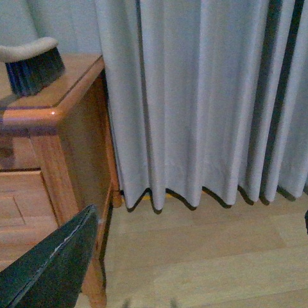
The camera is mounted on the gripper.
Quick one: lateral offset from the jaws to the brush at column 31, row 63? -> Looks like 25.0 cm to the left.
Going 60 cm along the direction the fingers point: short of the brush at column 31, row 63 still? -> no
